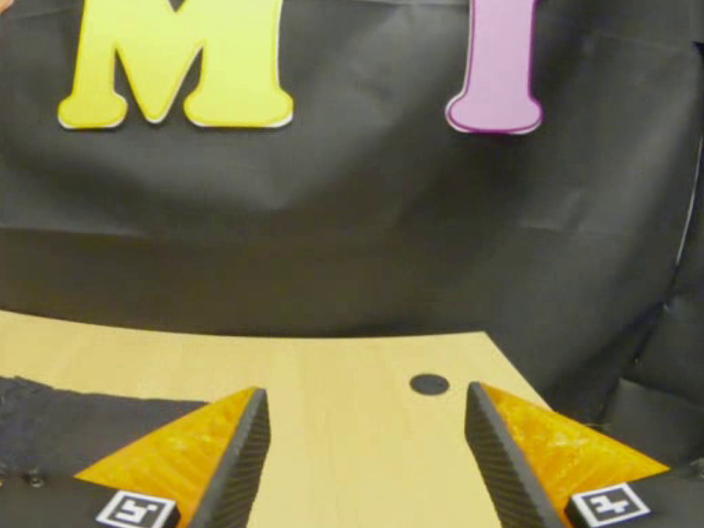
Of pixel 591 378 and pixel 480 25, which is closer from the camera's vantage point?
pixel 480 25

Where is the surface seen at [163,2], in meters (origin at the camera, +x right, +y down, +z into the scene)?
(-0.306, -0.457, 0.544)

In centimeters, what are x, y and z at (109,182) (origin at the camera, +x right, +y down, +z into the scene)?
(-39.5, -13.8, 63.8)

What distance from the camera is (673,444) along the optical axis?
780 mm

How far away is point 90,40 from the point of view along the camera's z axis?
1.803 ft

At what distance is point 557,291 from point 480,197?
0.281 meters

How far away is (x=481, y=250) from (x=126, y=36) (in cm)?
72.9

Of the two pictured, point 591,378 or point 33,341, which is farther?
point 591,378

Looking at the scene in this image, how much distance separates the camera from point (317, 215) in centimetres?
70.0

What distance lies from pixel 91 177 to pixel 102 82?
17.8cm

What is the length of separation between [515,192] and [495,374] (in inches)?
13.77

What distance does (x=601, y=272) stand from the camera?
811 millimetres

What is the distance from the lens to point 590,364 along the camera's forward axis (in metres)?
0.899

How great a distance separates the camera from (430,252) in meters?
0.747

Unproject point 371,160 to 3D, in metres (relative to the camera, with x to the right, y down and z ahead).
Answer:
(0.030, -0.181, 0.675)

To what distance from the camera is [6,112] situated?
0.565 m

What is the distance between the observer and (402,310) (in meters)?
0.782

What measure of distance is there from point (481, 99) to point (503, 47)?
11.5 centimetres

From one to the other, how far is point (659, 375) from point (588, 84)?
0.757 m

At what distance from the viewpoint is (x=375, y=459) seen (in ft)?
1.615

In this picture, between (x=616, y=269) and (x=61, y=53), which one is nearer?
(x=61, y=53)
